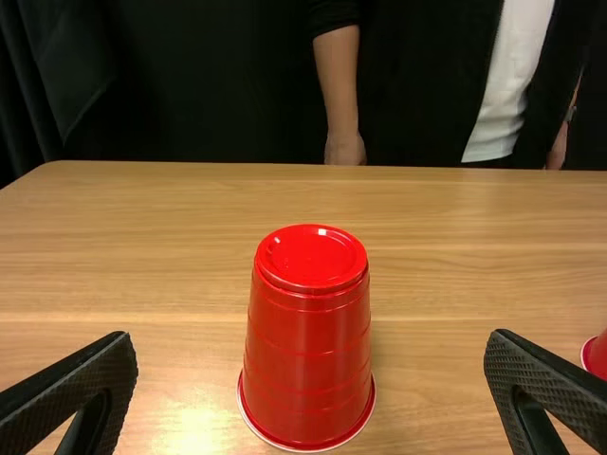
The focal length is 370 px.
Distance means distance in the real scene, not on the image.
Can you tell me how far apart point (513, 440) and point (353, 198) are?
45.0cm

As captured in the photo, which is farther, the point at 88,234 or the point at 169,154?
the point at 169,154

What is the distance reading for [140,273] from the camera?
0.36m

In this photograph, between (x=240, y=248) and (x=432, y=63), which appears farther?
(x=432, y=63)

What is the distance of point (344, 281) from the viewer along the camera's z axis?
185mm

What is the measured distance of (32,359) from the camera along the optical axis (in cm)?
27.0

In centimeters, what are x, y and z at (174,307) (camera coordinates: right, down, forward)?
(-11.5, 7.1, 32.1)

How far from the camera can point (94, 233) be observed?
41.5 cm

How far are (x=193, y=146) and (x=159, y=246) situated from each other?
0.30 metres

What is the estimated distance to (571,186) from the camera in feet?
1.90

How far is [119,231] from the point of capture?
0.42 meters

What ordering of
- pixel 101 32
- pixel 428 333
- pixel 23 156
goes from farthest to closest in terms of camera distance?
pixel 23 156 → pixel 101 32 → pixel 428 333

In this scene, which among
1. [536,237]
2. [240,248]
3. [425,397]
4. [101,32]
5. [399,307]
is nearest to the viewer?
[425,397]

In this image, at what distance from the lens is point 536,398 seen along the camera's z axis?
65 millimetres

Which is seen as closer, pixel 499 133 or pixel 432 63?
pixel 432 63

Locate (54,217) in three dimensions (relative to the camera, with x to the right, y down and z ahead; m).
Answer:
(-0.304, -0.010, 0.443)

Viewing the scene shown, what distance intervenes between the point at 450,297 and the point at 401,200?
0.20 meters

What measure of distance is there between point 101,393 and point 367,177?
0.54 meters

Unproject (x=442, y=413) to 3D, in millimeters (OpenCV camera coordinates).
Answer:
(91, 126, 245)

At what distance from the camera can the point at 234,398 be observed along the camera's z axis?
250 mm

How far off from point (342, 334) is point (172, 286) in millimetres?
208

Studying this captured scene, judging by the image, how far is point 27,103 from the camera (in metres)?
0.58

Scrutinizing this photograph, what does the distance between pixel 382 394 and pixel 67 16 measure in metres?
0.65
